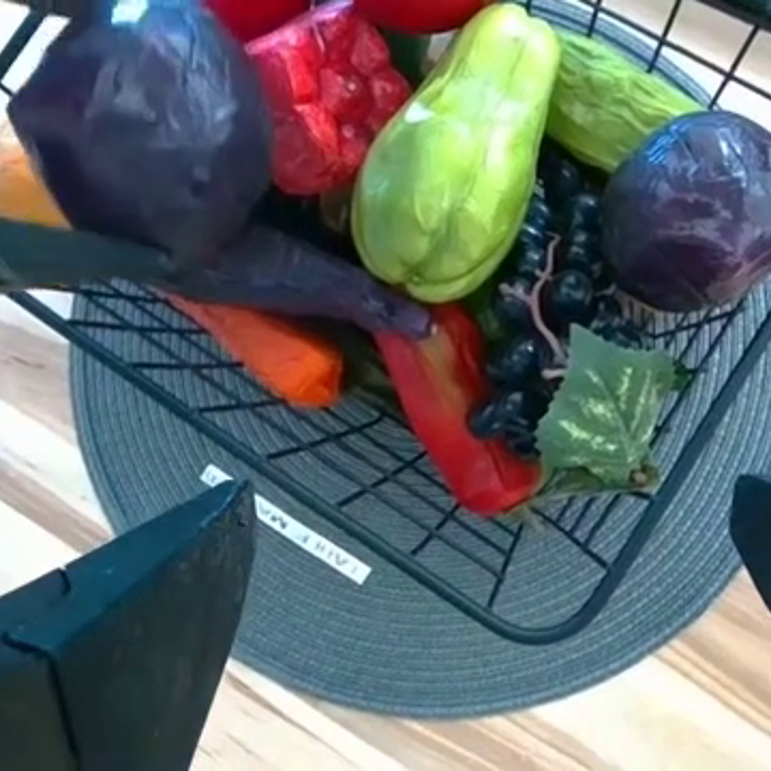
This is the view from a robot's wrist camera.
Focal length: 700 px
The lateral shift required before the jaws line up with the small white label at (275,517) is 3.5 inches left.
The lateral shift required before the jaws line up with the basket at (345,448) is 2.1 inches left.
In the tool frame, the up-or-down offset from the tool line to the small white label at (275,517) is 5.0 inches down.
